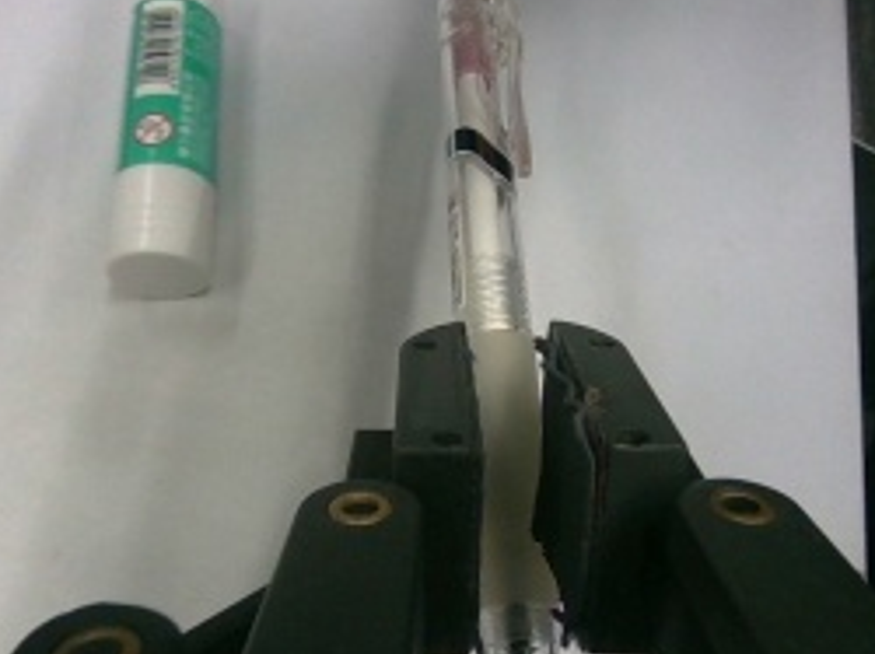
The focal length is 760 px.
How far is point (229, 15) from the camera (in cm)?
24.0
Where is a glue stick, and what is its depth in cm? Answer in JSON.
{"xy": [162, 225], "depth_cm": 18.4}
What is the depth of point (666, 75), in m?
0.230
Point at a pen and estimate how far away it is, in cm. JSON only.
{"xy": [477, 15], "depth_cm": 13.9}
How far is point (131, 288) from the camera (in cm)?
19.8
